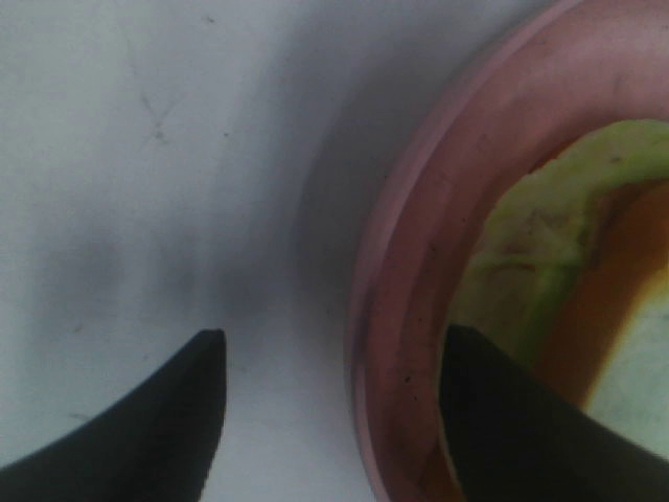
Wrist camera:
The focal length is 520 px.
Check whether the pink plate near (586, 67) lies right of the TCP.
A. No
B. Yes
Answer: B.
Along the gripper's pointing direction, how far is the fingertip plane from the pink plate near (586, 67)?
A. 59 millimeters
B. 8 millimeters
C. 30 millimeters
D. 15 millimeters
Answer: A.
